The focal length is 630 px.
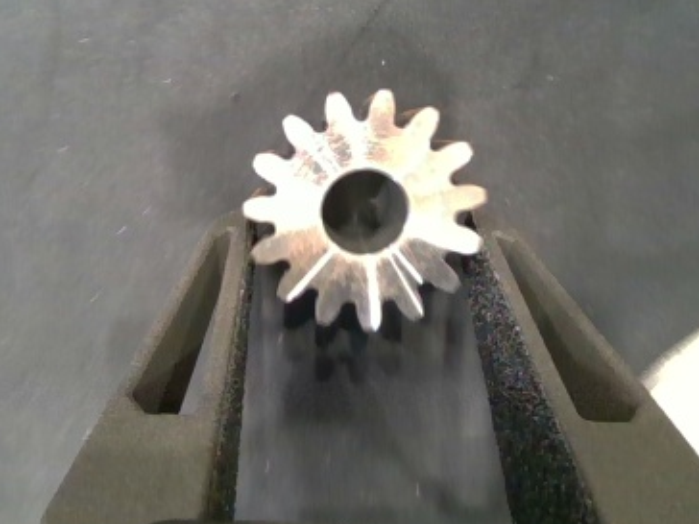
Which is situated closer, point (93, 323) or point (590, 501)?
point (590, 501)

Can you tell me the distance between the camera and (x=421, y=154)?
11.5cm

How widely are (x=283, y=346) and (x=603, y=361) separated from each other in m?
0.07

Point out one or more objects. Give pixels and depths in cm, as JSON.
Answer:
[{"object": "smaller gear", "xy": [363, 214], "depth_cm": 12.6}]

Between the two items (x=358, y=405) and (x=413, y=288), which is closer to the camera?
(x=413, y=288)

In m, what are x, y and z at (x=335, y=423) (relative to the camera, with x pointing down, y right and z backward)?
(0.037, -0.004, -0.145)

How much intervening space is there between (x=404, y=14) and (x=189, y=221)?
0.206ft

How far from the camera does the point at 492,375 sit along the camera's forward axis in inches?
4.21

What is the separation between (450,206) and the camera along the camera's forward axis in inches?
4.59

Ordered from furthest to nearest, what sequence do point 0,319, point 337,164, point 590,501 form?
point 0,319, point 337,164, point 590,501

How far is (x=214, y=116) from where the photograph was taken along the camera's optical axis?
12.9cm

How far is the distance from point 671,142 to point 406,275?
0.07m

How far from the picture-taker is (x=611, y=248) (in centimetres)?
14.1

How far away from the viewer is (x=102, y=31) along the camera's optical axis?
0.12 m

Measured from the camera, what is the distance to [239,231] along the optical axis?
11.3cm

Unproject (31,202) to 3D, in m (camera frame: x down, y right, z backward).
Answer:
(-0.013, -0.069, -0.131)

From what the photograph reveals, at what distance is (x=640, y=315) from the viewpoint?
5.69 inches

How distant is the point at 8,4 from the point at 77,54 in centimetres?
1.7
